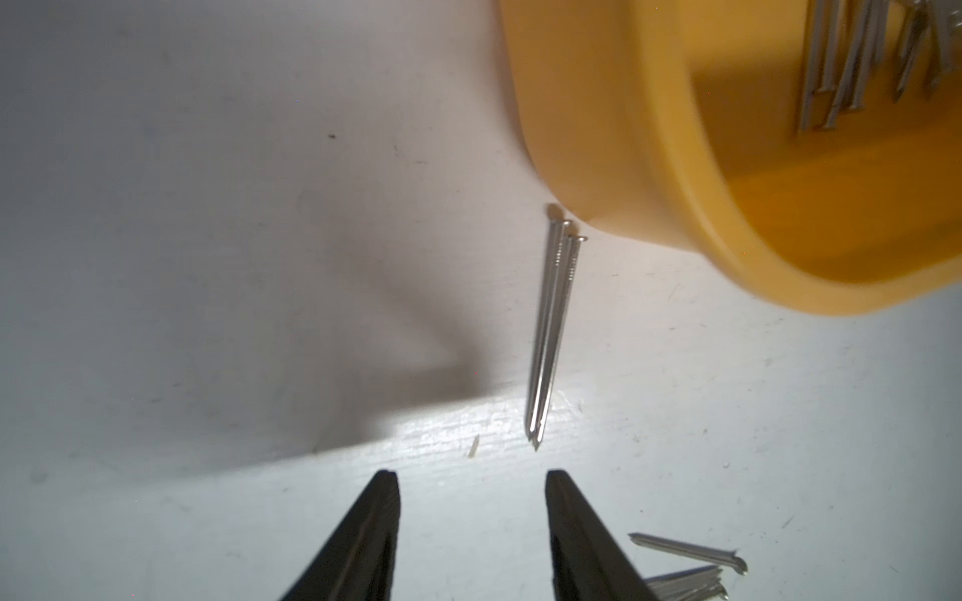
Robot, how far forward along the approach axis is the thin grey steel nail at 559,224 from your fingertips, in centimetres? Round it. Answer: 5 cm
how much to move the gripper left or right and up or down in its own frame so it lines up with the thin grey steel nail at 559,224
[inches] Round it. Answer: Right: 1 in / up: 2 in
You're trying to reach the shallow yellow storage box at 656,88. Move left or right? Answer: Right
